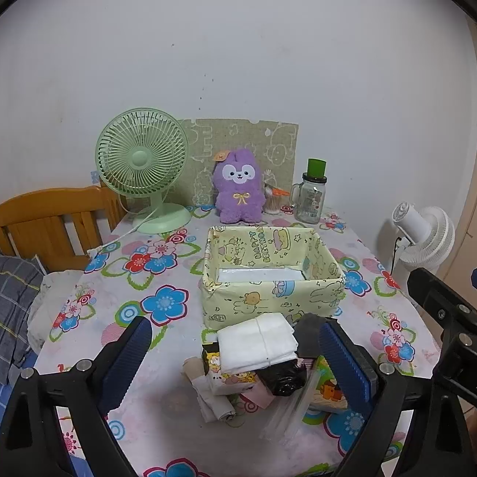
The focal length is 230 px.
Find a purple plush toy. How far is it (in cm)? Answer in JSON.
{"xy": [236, 176], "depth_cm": 58.8}
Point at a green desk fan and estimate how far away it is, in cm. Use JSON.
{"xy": [142, 148], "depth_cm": 40.5}
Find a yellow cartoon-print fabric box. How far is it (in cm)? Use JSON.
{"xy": [299, 249], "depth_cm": 41.4}
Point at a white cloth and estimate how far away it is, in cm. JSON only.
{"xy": [261, 342], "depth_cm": 24.3}
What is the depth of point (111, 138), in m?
0.383
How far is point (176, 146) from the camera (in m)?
0.439
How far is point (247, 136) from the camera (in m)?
0.610
